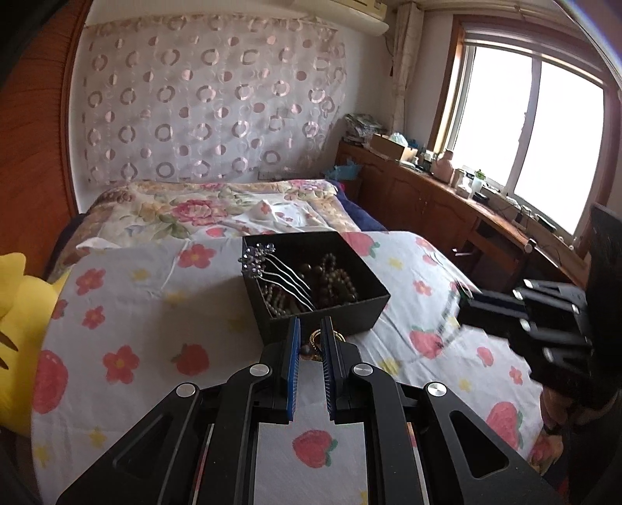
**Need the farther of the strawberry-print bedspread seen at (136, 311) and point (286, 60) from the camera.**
point (286, 60)

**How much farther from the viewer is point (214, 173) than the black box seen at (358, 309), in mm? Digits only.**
1590

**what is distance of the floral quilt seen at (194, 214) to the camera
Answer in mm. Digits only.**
937

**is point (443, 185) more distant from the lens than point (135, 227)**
Yes.

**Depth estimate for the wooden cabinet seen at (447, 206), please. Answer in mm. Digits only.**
1262

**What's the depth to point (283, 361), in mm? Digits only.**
85

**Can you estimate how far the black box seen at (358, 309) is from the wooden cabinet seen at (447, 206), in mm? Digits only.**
1367

